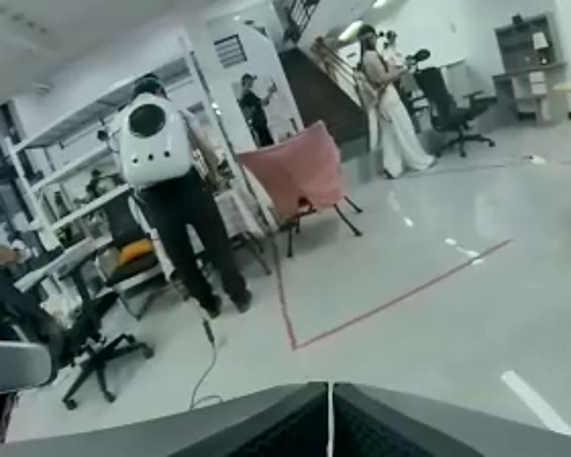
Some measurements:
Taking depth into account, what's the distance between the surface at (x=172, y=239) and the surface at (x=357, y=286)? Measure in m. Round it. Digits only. 1.0
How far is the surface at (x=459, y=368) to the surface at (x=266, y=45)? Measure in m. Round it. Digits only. 5.2
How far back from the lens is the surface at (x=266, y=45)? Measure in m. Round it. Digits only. 4.6
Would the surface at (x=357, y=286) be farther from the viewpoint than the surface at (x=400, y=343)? yes
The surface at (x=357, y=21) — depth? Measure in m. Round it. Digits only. 5.1
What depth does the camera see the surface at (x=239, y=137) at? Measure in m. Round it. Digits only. 3.1
